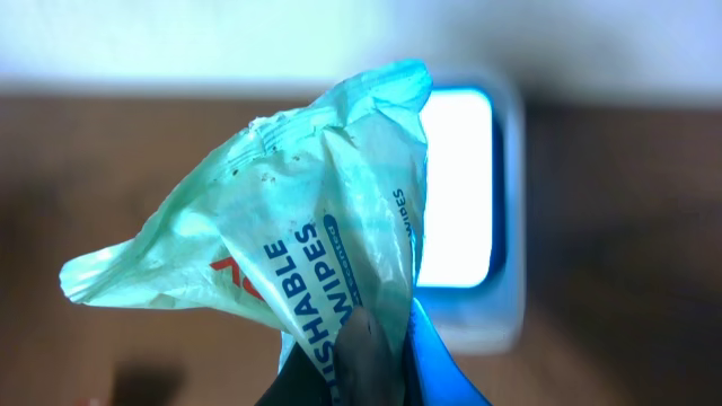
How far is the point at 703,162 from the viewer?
0.211 metres

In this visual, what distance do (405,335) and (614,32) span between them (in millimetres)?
212

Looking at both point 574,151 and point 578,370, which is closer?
point 578,370

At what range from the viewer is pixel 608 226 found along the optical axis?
209 millimetres

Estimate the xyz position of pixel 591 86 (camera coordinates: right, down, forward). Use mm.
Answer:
(152, -75, 235)

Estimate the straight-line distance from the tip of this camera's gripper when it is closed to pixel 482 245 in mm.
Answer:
140

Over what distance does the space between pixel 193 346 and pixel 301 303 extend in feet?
0.628

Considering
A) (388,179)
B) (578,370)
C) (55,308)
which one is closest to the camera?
(388,179)

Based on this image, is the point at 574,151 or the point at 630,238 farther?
the point at 574,151

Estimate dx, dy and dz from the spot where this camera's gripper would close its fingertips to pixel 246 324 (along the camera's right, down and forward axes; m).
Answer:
(-0.068, 0.040, 0.128)

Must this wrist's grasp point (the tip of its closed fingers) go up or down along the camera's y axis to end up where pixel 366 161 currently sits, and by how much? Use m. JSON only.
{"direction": "up", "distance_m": 0.044}

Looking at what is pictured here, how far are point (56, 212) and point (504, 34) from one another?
0.341m

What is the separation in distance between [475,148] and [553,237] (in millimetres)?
71

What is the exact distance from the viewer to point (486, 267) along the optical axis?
21.0cm

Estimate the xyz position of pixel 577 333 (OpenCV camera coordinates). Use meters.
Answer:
(0.117, 0.071, 0.194)

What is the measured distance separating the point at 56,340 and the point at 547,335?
310 mm

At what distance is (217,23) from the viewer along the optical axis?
23.9 centimetres

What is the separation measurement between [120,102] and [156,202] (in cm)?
11.0

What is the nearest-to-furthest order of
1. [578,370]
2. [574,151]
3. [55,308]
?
[578,370], [574,151], [55,308]

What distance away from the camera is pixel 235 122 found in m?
0.274

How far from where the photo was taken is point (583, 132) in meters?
0.229

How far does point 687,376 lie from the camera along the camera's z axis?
0.590 ft

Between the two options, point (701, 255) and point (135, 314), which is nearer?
point (701, 255)

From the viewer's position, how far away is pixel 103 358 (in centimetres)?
23.4

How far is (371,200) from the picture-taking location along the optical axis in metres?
0.083

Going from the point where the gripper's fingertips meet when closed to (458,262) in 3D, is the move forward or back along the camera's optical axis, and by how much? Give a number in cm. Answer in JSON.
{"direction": "forward", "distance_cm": 11.8}

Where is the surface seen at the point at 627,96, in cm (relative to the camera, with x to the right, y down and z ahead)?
(17.3, -6.7, 23.2)
